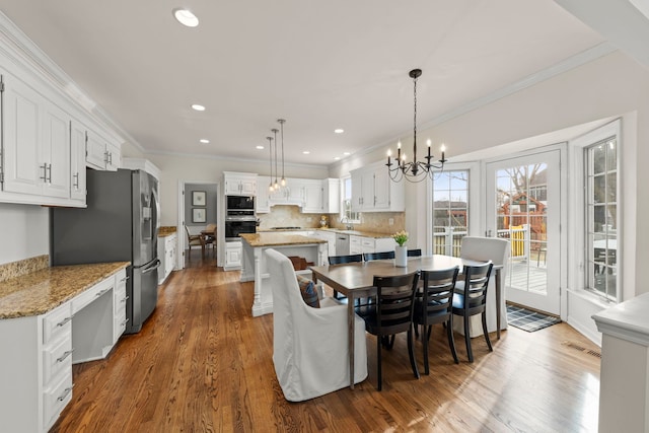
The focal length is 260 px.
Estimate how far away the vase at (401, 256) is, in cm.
267.0
